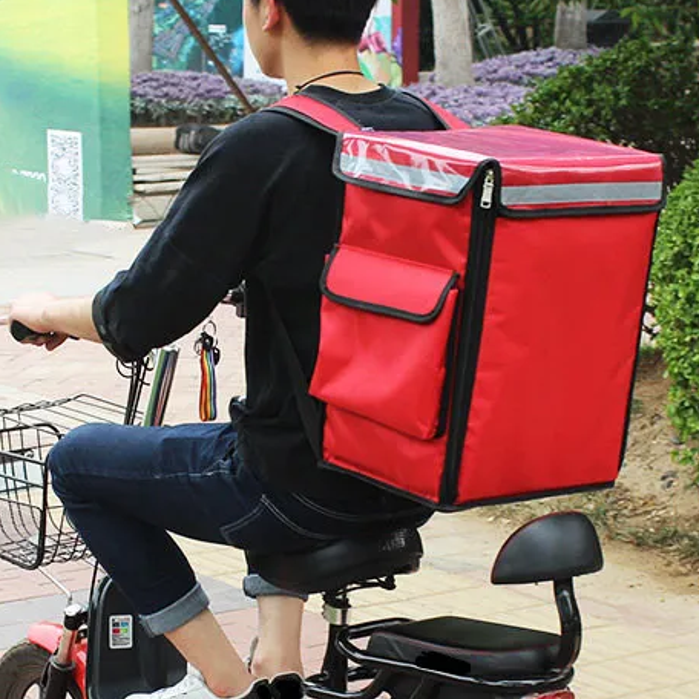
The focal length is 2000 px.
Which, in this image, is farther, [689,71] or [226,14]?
[226,14]

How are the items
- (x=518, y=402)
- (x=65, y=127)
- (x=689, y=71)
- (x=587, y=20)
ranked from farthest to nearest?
(x=587, y=20) → (x=65, y=127) → (x=689, y=71) → (x=518, y=402)

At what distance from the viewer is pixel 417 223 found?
11.2 ft

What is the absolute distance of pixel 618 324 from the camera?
11.7 ft

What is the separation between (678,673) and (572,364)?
267cm

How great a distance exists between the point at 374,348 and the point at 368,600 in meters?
3.39

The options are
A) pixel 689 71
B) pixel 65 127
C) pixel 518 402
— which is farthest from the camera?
pixel 65 127

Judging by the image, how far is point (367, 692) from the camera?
380 centimetres

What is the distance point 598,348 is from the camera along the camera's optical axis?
354cm

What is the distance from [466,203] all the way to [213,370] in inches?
42.2

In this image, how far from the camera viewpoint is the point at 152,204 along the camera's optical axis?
55.0 ft

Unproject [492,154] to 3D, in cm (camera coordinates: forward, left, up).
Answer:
(337, -24, 33)

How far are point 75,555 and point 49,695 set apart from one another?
400mm

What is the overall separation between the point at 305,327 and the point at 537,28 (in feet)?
81.3

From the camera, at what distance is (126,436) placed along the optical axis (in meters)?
3.96

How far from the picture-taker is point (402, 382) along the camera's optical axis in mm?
3409

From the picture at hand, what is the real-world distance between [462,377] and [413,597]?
11.4 feet

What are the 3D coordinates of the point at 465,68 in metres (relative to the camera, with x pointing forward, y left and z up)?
(20.41, -1.17, 2.84)

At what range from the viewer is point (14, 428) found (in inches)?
169

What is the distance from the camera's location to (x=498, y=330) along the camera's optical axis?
3363mm

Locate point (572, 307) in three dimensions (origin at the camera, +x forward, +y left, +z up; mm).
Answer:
(3469, -385, 72)

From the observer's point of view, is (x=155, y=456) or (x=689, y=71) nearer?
(x=155, y=456)
